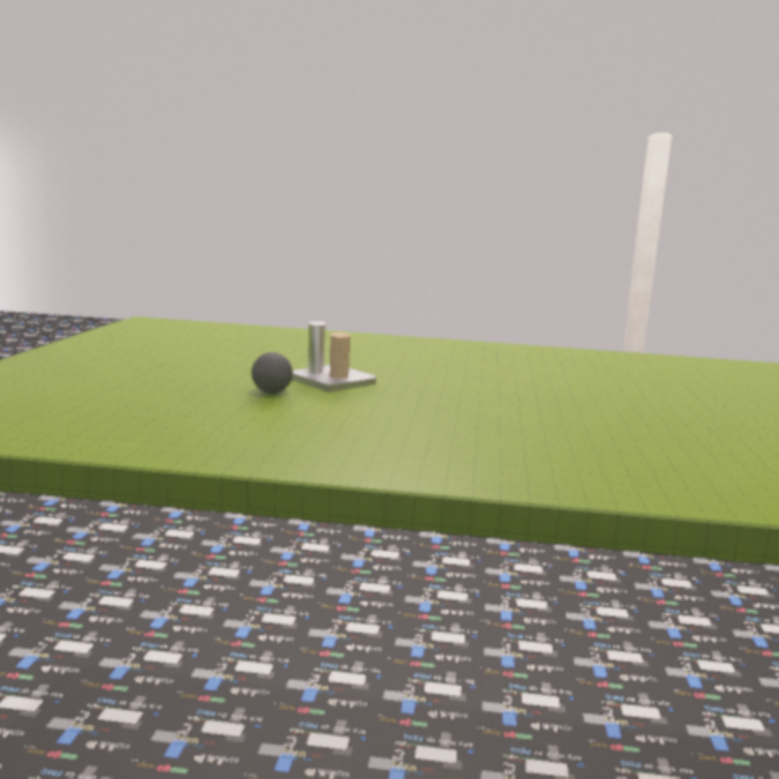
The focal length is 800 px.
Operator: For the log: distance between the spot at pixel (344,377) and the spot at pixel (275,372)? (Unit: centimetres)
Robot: 9
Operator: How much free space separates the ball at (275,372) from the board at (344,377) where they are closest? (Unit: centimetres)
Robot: 3
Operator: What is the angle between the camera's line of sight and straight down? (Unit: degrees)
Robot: 76
